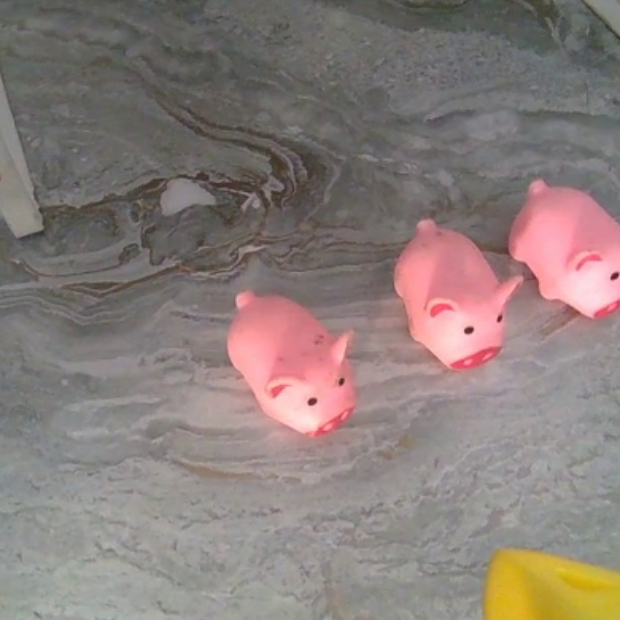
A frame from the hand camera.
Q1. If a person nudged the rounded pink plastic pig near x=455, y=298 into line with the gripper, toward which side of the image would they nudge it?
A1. left

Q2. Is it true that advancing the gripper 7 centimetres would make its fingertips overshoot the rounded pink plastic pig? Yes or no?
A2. no

